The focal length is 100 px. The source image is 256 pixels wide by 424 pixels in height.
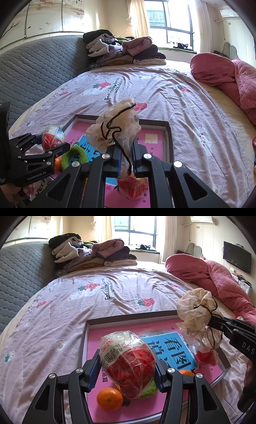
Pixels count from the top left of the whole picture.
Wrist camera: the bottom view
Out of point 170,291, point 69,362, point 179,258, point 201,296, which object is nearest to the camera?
point 201,296

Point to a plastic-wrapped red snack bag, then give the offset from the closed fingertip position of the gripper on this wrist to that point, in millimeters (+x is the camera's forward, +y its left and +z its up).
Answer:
(128, 363), offset (-55, -1, 4)

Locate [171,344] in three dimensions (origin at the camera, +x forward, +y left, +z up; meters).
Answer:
(0.208, -0.103, -0.044)

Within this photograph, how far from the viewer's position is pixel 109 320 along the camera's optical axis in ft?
0.803

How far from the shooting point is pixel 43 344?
191 mm

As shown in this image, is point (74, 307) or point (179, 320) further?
point (74, 307)

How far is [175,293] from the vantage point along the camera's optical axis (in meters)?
0.417

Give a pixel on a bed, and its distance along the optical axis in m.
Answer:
(80, 305), 0.322 m

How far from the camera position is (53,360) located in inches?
6.49

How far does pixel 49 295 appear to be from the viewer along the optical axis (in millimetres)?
406

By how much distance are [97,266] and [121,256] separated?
0.290m

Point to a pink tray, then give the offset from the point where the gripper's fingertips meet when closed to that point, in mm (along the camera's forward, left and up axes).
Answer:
(89,344), offset (80, 84, -7)

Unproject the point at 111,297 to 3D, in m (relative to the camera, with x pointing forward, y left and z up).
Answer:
(0.361, 0.057, 0.108)

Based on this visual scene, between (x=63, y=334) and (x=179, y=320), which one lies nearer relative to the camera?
(x=63, y=334)

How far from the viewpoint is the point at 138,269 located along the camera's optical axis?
0.699 metres

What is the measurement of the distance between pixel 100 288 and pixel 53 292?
0.965 feet

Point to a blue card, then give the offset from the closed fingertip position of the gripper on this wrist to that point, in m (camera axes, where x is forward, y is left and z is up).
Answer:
(172, 352), offset (0.063, -0.101, -0.022)

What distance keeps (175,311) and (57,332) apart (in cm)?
34.4

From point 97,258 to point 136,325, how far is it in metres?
1.070

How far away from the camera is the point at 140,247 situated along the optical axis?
7.208 ft

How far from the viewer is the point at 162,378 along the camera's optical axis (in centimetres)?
7.0
